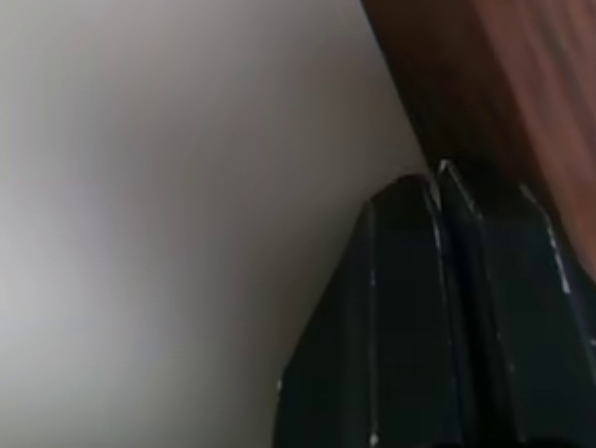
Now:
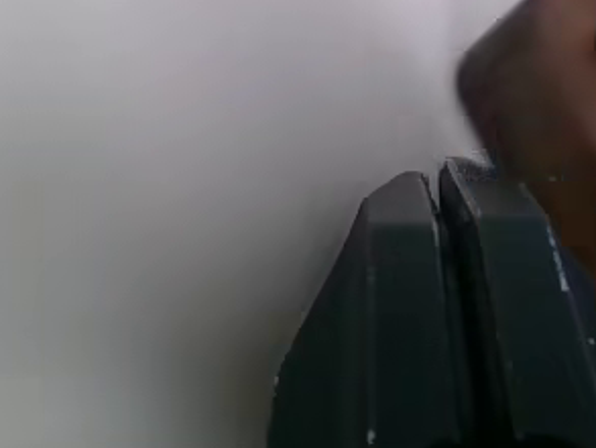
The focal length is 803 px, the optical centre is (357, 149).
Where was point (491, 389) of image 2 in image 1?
on the gripper
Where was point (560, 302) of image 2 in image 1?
on the gripper
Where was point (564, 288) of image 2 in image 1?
on the gripper
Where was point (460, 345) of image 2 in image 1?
on the gripper
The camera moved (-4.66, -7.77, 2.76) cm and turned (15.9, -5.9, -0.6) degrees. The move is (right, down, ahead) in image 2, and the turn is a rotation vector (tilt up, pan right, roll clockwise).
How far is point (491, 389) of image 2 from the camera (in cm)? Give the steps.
Match in image 1: it moves with the camera, so can't triangulate
Estimated depth: about 6.3 cm
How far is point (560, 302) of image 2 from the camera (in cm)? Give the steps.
Match in image 1: it moves with the camera, so can't triangulate
Estimated depth: about 6.8 cm
